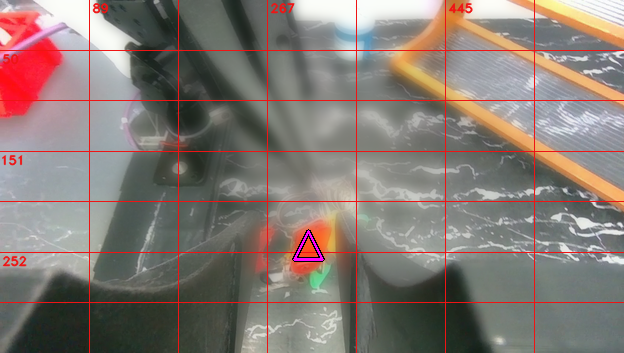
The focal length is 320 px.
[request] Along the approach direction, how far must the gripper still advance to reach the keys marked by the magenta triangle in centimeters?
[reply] approximately 1.5cm
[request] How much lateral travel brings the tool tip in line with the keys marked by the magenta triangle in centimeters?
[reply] 0.6cm right
